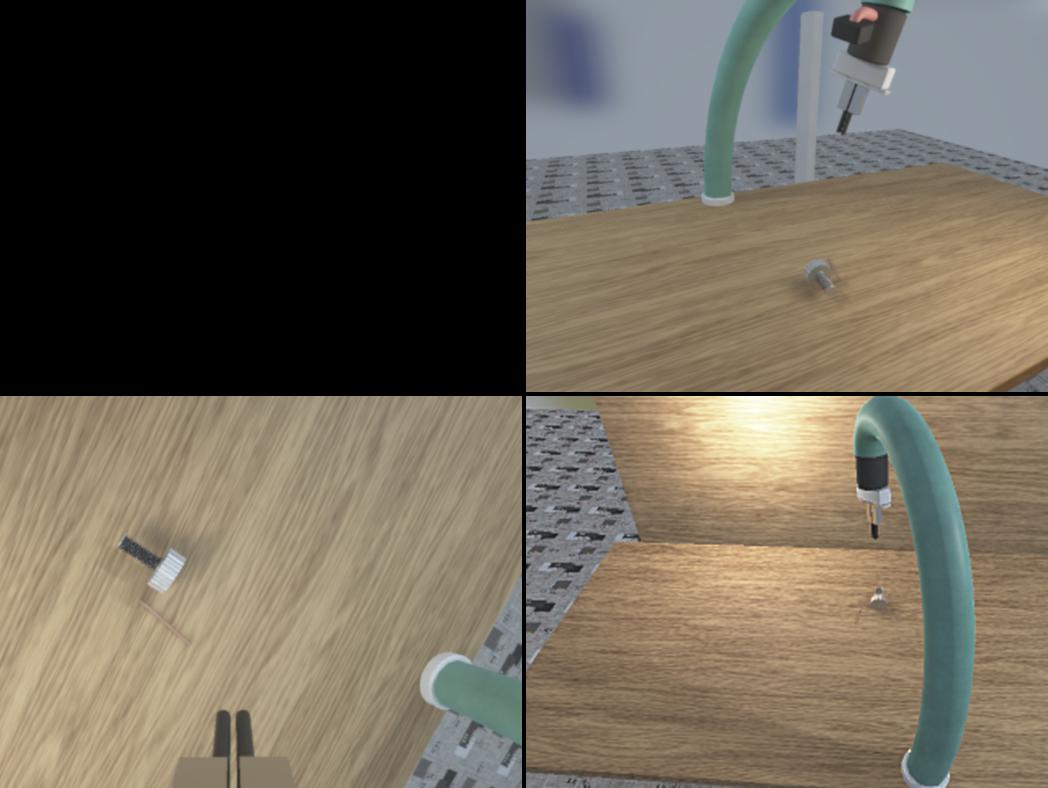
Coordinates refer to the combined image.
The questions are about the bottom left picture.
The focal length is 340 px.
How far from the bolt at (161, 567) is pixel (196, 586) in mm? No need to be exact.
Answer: 68
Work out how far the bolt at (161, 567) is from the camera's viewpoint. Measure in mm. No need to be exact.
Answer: 354
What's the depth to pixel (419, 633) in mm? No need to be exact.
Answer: 538
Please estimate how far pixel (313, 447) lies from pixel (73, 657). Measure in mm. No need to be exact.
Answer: 382
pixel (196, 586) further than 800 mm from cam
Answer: no
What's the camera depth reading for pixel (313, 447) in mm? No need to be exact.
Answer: 451
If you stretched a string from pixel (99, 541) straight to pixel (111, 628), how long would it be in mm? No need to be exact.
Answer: 99
